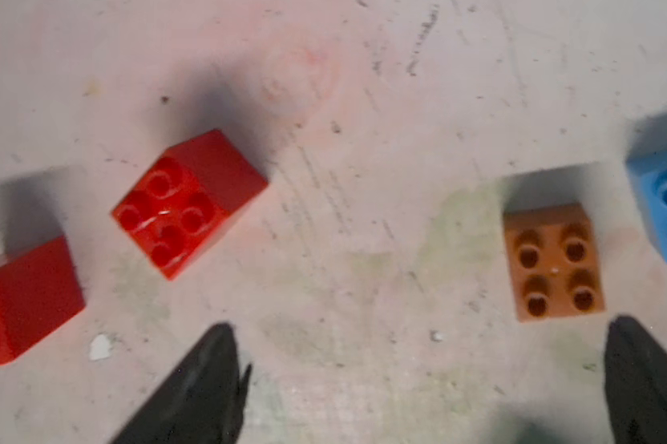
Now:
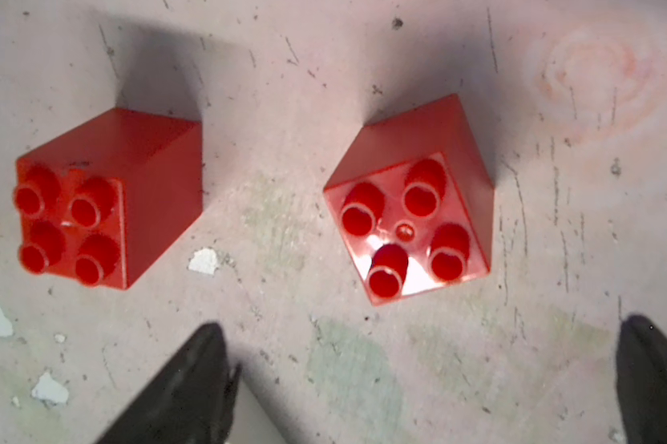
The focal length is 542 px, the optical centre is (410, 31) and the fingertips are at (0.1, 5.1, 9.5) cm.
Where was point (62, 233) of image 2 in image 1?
out of view
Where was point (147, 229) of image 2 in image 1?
[26, 314]
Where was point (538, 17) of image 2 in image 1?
[244, 53]
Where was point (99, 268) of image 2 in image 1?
out of view
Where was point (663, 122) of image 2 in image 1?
[348, 82]
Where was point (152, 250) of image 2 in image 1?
[35, 331]
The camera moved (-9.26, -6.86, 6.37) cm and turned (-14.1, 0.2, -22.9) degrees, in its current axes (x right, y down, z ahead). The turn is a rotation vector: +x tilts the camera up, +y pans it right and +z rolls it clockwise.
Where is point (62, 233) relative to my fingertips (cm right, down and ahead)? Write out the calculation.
In image 1: out of view, so can't triangulate
Depth by eye ≈ 15.1 cm
Right of the camera ≈ -9.7 cm
Down from the camera ≈ 5.2 cm
Offset = (right, down, depth) - fingertips = (-9.7, 5.2, 15.1) - (0.1, 5.1, 9.5) = (-9.8, 0.1, 5.6) cm
Between the fingers? no
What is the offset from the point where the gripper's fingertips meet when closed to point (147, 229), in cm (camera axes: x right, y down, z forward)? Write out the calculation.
In image 1: (26, 314)
Lens distortion: small
Without the rotation = (26, 314) rotated by (14.1, -0.2, 22.9) degrees = (-5, 8)
Disparity in y = 8 - 229 = -221 px
Pixels from centre = 8 - 31 = -23 px
Depth = (focal length · move down - pixels from centre · move ahead) / disparity = (542 · (-6.86) - (-23) · 6.37) / (-221) = (-3718.12 - (-146.51)) / (-221) = -3571.61 / (-221) = 16.2 cm
Right of the camera ≈ -7.9 cm
Down from the camera ≈ 5.5 cm
Offset = (right, down, depth) - fingertips = (-7.9, 5.5, 16.2) - (0.1, 5.1, 9.5) = (-8.0, 0.4, 6.7) cm
Between the fingers? no
